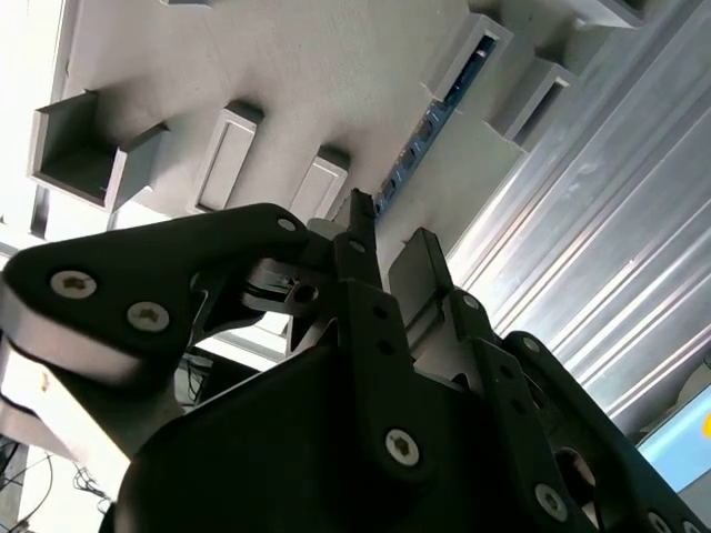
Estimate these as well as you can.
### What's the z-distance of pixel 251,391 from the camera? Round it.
Roughly 7 centimetres from the viewpoint.

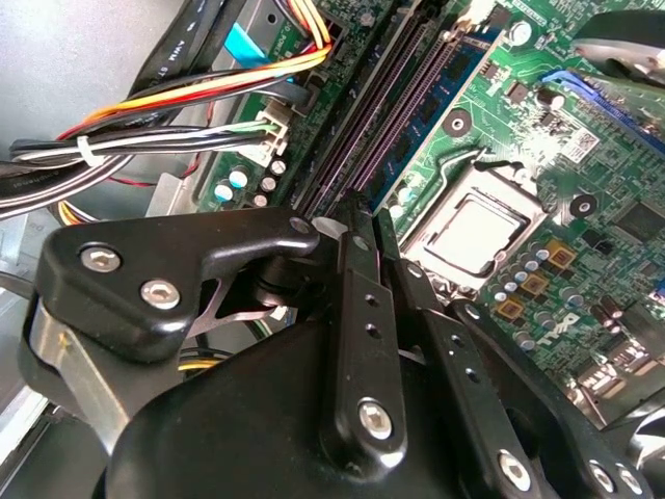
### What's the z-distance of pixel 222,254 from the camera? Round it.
Roughly 9 centimetres from the viewpoint.

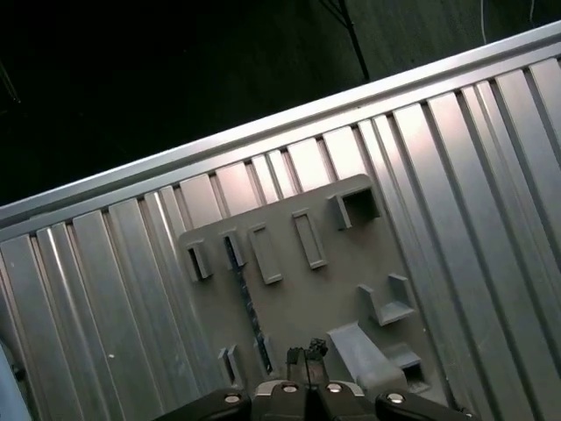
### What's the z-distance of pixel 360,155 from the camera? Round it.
Roughly 37 centimetres from the viewpoint.

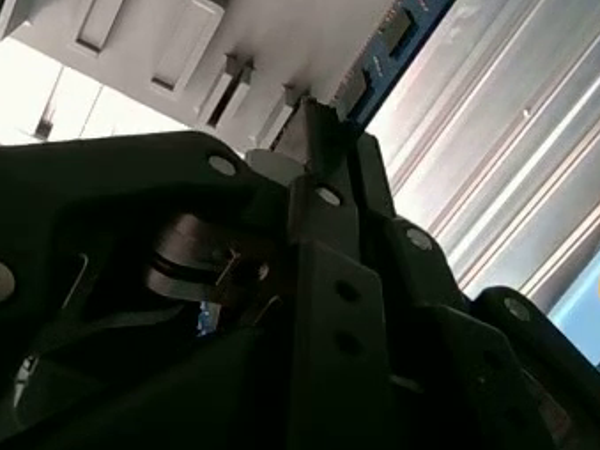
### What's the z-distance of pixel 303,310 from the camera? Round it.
Roughly 9 centimetres from the viewpoint.

